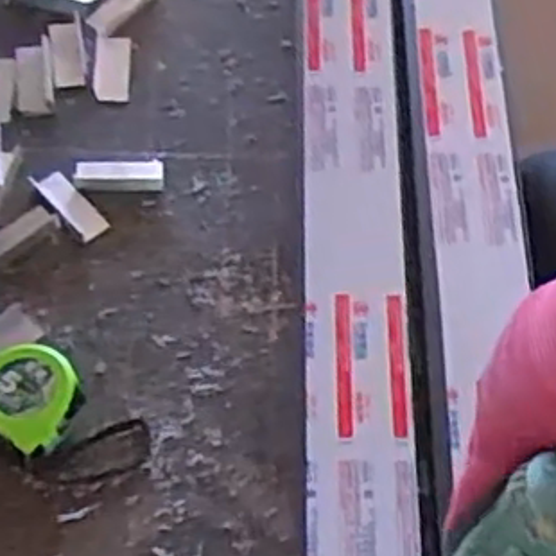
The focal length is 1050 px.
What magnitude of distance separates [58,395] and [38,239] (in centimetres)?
14.6

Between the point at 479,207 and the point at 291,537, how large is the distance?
27.6 centimetres

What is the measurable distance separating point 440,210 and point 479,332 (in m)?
0.103

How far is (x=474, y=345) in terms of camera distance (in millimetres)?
701

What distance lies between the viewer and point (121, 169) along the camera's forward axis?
0.819 m

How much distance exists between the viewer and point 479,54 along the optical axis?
83.6 centimetres

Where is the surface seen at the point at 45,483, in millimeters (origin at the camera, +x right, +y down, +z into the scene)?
(-152, 135, 688)

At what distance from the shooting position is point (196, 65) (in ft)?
2.879

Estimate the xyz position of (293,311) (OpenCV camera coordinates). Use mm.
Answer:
(11, 24, 760)

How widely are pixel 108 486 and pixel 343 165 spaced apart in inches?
11.34

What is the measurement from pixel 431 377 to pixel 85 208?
0.951 ft

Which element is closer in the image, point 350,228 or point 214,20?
point 350,228

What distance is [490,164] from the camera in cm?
78.4

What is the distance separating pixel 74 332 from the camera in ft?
2.450

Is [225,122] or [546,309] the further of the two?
[225,122]

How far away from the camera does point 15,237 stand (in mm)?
784

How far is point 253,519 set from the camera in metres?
0.678

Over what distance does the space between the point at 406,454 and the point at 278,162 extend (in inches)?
10.65

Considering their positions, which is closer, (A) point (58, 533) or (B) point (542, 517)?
(B) point (542, 517)

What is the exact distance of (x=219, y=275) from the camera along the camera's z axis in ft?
2.526

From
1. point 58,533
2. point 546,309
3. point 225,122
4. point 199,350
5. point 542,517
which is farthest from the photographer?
point 225,122

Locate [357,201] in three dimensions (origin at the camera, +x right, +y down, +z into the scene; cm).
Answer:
(5.8, -5.5, 76.8)

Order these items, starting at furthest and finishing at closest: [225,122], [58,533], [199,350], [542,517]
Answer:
[225,122] → [199,350] → [58,533] → [542,517]
